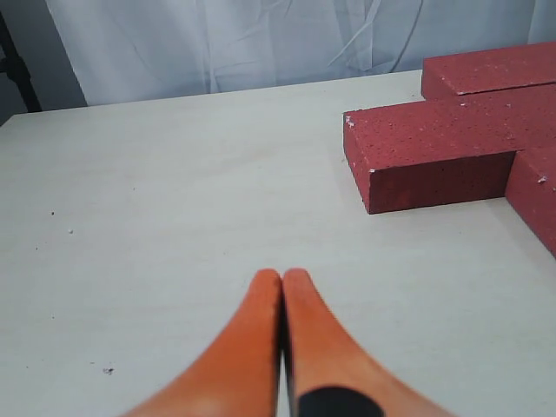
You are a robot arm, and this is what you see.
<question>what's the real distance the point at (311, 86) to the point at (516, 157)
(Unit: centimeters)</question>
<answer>36.3 cm</answer>
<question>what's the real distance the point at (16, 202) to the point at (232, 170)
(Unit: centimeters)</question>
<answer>24.4 cm</answer>
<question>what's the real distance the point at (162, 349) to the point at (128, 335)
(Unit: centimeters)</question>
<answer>3.2 cm</answer>
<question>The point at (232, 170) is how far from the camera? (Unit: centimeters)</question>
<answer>49.6 cm</answer>
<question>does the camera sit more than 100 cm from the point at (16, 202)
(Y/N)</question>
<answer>N</answer>
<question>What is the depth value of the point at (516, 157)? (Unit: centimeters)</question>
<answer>37.5 cm</answer>
